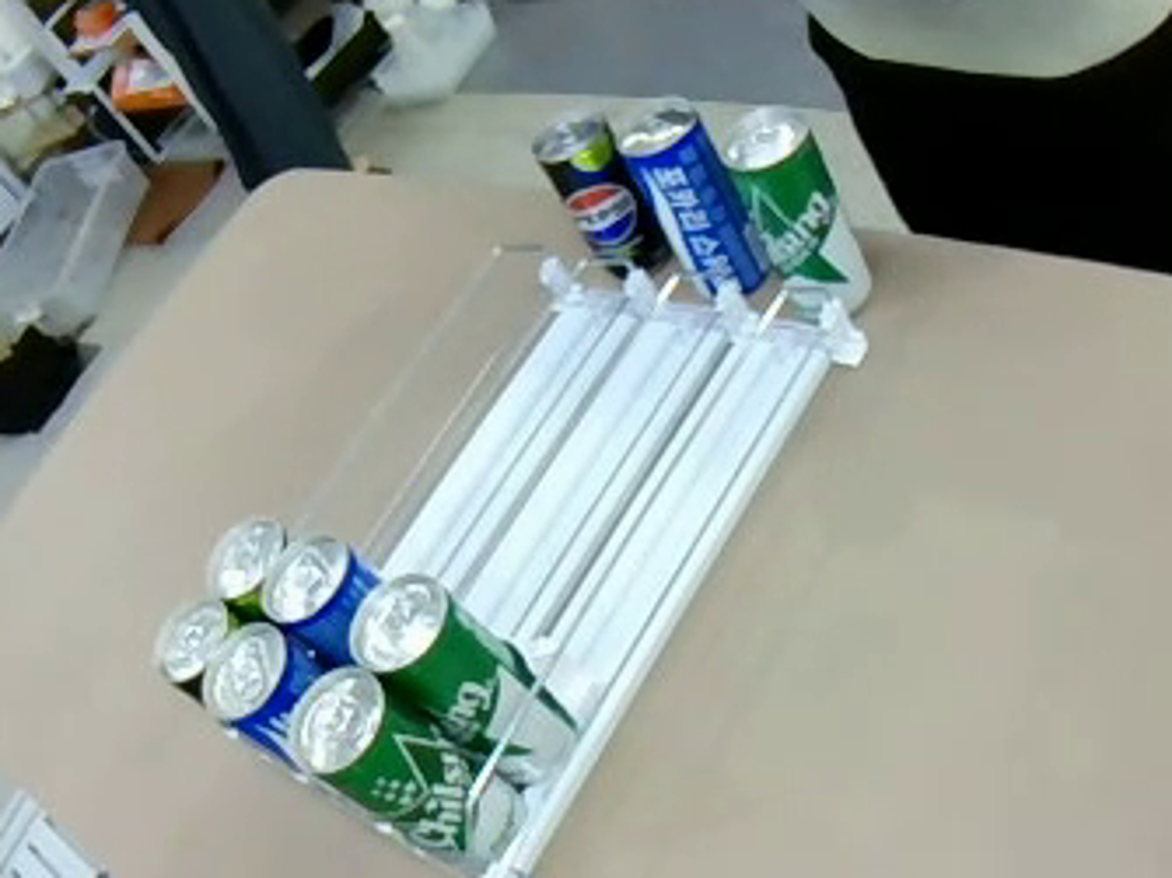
Which is the far one, the green can located at column 435, row 655 or the white rack located at column 582, row 491? Answer in a sentence.
Answer: The white rack is further.
Grasp planning: width of the green can located at column 435, row 655? Tell me briefly.
Answer: 4.7 centimetres, roughly.
need distance the green can located at column 435, row 655 to the black can located at column 575, row 148
Answer in a sentence.
Answer: It's about 36.9 centimetres.
